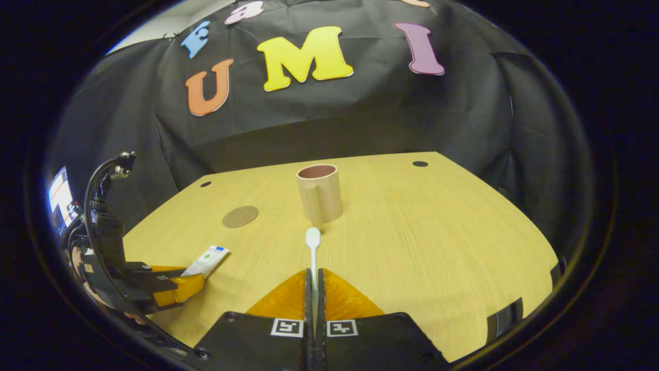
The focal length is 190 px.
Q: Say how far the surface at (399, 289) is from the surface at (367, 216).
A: Just about 182 millimeters.
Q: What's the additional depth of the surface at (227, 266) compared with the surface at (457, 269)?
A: The surface at (227, 266) is farther by 61 millimeters.
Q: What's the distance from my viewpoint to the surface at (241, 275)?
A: Around 226 millimeters.
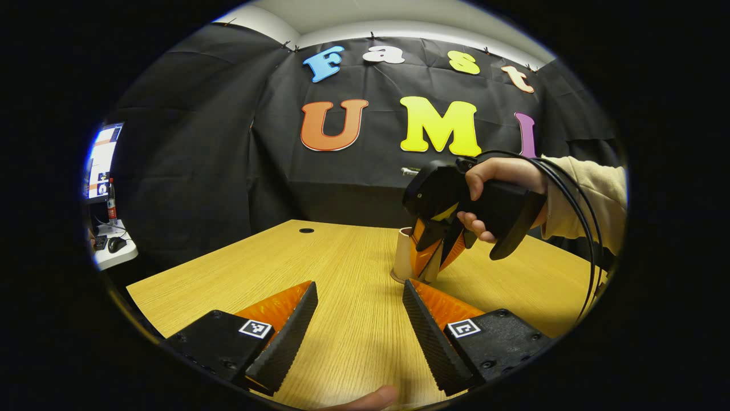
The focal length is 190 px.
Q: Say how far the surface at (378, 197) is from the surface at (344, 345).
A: Just about 593 millimeters.
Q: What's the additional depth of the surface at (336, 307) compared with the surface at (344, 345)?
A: The surface at (336, 307) is farther by 70 millimeters.
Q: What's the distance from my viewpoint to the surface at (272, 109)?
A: Around 629 millimeters.
